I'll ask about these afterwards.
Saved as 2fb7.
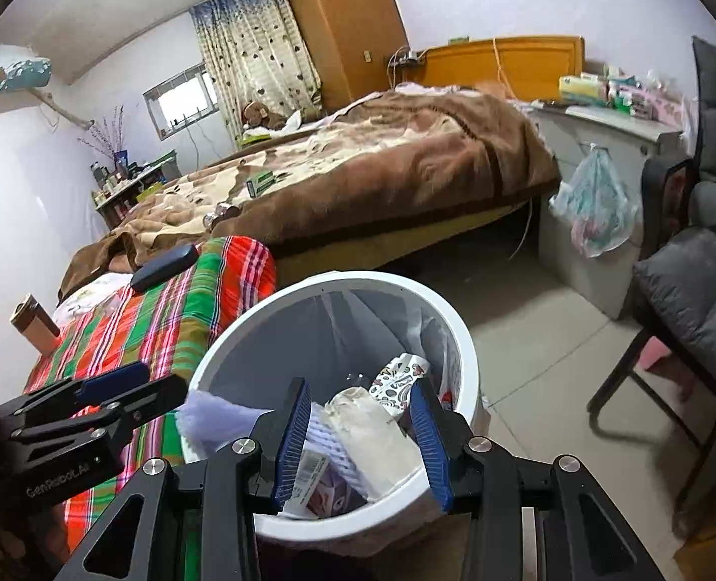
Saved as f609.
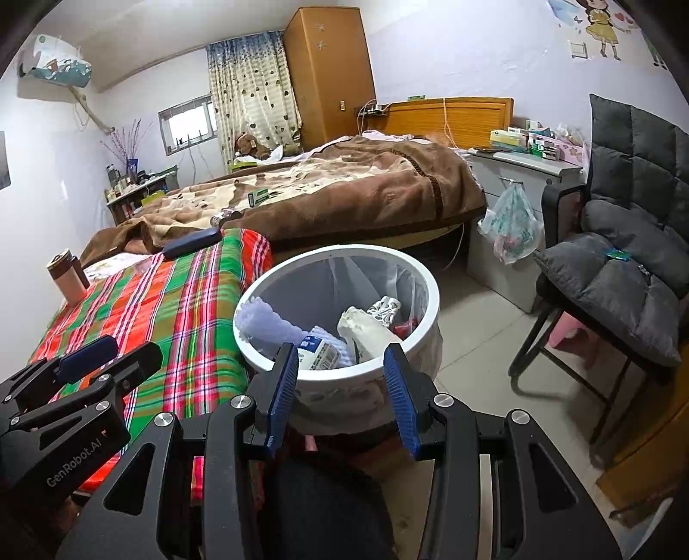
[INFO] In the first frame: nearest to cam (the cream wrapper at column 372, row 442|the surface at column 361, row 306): the cream wrapper at column 372, row 442
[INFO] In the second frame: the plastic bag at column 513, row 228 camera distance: 73.3 centimetres
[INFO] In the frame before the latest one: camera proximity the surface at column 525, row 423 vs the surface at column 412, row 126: the surface at column 525, row 423
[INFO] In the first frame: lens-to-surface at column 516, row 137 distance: 71.4 centimetres
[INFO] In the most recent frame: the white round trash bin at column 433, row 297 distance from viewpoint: 26.6 centimetres
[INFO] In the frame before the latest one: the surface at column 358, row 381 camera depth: 32.1 centimetres
